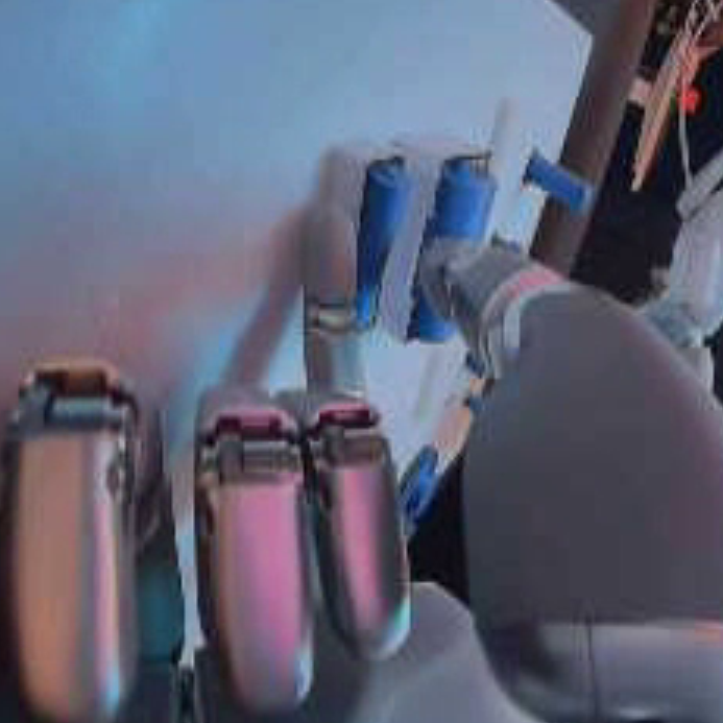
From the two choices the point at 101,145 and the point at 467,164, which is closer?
the point at 101,145

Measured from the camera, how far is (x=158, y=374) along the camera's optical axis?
109 millimetres

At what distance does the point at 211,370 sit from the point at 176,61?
0.234ft

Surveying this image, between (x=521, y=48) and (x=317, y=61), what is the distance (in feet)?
0.445

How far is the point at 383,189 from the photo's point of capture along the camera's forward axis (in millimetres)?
122

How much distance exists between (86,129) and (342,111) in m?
0.074

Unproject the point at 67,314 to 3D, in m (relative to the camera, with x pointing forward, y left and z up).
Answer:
(0.081, 0.065, 0.008)

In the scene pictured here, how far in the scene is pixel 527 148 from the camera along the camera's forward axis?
0.237 metres

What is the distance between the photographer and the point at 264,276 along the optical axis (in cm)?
12.6

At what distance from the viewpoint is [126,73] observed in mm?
70

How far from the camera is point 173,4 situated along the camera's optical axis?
70 mm

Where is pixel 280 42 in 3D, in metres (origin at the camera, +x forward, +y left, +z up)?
(0.092, 0.021, 0.063)

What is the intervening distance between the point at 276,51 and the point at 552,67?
20.8 centimetres

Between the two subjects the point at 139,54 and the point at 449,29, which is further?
the point at 449,29

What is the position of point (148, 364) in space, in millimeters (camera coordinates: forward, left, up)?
(105, 56, -1)

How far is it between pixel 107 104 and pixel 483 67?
0.507 ft

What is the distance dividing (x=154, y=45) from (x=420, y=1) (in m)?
0.090

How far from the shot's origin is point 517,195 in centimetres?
25.6

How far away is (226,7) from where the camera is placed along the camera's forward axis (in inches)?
3.09

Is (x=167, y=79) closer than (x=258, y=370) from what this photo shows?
Yes

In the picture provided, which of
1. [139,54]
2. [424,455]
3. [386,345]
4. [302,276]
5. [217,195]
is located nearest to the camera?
[139,54]

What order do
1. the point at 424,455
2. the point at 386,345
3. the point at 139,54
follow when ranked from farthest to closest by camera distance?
the point at 424,455
the point at 386,345
the point at 139,54

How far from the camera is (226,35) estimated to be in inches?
3.21
